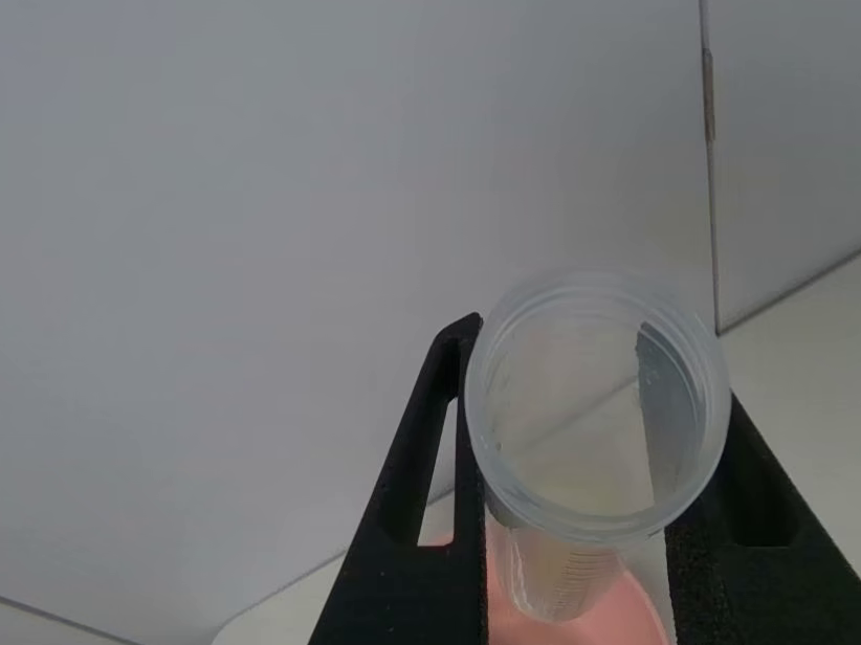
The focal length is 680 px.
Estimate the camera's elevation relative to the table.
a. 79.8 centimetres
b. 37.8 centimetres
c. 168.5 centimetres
b. 37.8 centimetres
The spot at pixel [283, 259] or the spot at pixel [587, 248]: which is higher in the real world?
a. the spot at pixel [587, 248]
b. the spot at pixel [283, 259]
b. the spot at pixel [283, 259]
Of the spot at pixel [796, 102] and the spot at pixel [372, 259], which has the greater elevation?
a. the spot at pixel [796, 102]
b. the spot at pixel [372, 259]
b. the spot at pixel [372, 259]
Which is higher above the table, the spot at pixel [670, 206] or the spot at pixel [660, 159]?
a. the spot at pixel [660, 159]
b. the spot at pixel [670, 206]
a. the spot at pixel [660, 159]
